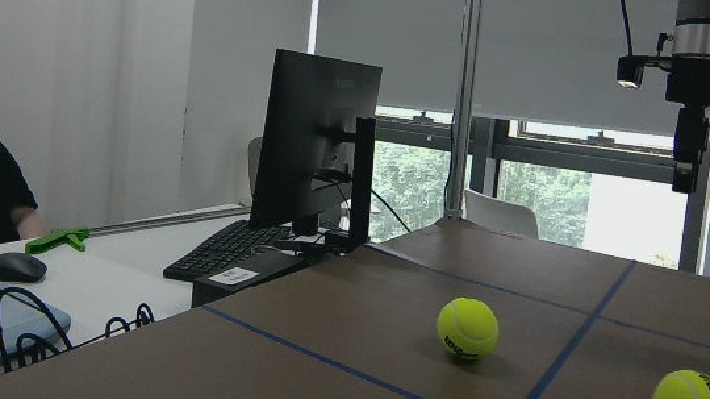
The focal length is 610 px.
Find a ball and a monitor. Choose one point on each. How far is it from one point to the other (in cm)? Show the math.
Ball: pixel (467, 324), depth ≈ 68.5 cm
Monitor: pixel (317, 142), depth ≈ 120.7 cm
Gap in the image plane ≈ 25.0 cm
Depth gap = 120.7 - 68.5 = 52.2 cm
Total distance = sqrt(gap in the image plane^2 + depth gap^2) = sqrt(25.0^2 + 52.2^2) = 57.9 cm
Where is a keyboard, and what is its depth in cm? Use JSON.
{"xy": [236, 241], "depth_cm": 139.0}
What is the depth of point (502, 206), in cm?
215.1
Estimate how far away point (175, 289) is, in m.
1.118
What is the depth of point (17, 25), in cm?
251.6
